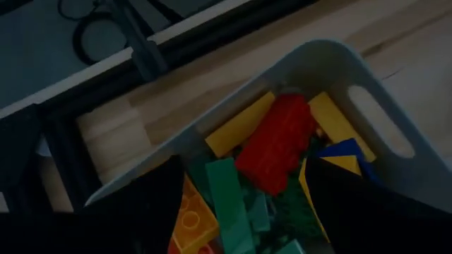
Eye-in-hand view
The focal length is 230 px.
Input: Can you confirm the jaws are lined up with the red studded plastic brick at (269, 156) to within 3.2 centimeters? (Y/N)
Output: Y
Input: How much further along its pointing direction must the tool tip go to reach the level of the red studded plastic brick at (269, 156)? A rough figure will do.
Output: About 3 centimeters along the axis.
